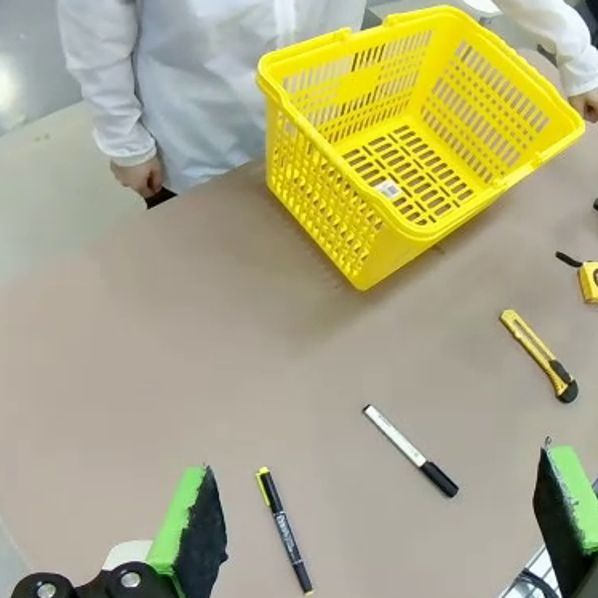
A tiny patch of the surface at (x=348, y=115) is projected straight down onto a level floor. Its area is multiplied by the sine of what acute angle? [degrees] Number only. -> 8
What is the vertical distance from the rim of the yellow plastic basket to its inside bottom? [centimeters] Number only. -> 18.3
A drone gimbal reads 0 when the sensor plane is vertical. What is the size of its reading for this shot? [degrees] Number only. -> 60
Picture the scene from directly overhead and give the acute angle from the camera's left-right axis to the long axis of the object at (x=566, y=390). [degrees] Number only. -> 56
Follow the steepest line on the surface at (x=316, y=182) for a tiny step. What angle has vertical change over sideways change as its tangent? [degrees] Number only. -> 82
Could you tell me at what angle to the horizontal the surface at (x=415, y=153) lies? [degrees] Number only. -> 1
